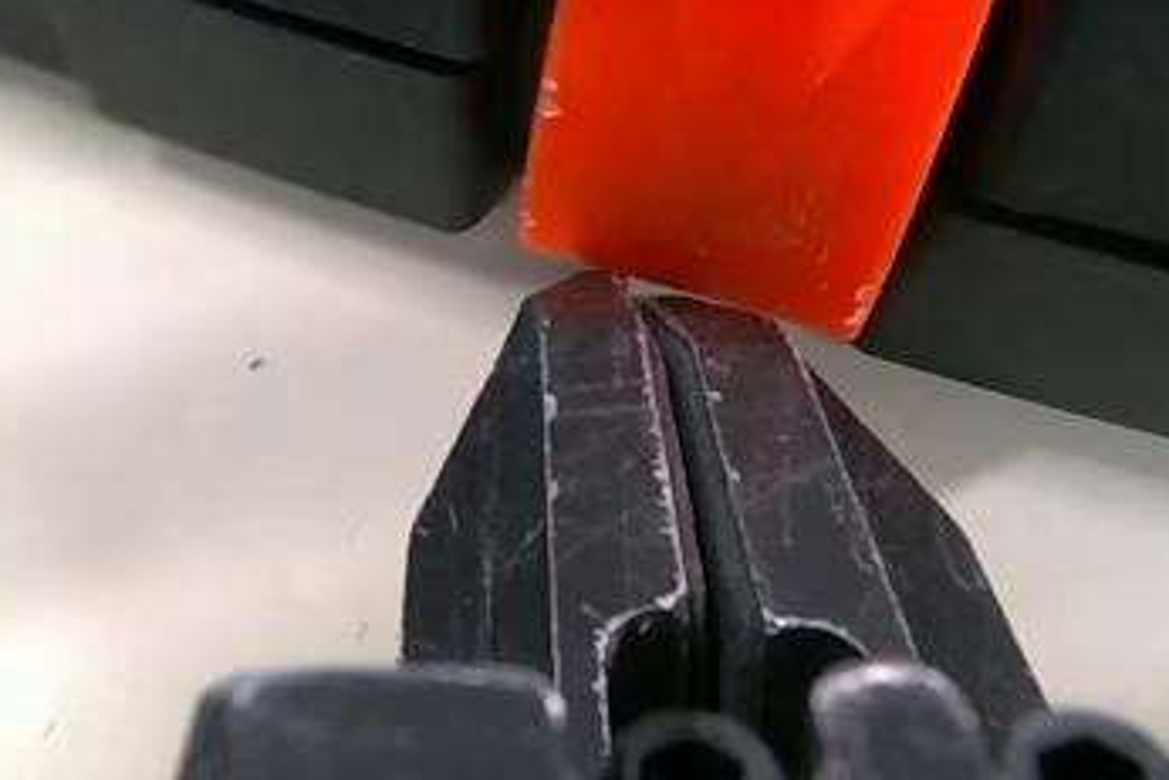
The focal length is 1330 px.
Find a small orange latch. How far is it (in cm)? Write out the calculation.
Pixel: (765, 86)
Endpoints: (556, 4), (956, 102)
Apparent span = √((956 − 556)² + (102 − 4)²) = 412 px
Physical span ≈ 2.7 cm
Distance = focal length × physical span / apparent span = 1330 × 2.7 / 412 = 8.7 cm
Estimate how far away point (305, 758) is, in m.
0.04
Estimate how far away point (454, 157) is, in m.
0.11
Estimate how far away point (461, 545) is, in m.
0.07
